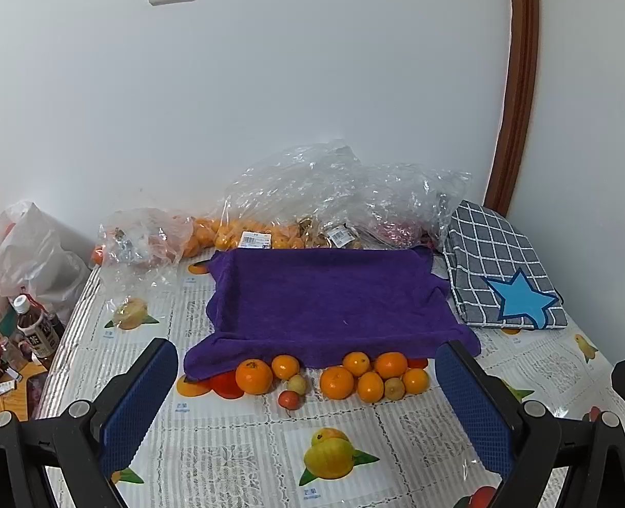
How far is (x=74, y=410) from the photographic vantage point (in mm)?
61

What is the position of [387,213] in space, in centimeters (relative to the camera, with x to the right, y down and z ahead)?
(14.7, -7.9, 60.7)

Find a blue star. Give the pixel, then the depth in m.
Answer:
[522,298], 0.479 m

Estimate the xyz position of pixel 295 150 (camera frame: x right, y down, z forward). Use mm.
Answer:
(-34, -210, 615)

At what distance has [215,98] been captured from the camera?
0.527 m

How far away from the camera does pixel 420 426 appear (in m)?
0.311

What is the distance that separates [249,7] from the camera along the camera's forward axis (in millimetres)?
442

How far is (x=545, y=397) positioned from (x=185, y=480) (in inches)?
18.30

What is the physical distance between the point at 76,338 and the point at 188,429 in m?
0.234

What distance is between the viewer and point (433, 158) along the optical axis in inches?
27.48

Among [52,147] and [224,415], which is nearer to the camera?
[224,415]

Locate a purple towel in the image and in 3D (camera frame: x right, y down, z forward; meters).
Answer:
[332, 296], at (0.032, 0.067, 0.494)

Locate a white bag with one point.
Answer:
[30, 255]

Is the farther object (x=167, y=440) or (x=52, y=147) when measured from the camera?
(x=52, y=147)

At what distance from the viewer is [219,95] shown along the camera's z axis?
1.723 feet

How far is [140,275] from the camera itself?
46.3 centimetres

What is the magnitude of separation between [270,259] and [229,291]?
108 millimetres

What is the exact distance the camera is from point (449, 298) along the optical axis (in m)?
0.512

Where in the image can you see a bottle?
[35, 327]

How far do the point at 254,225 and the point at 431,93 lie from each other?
488mm
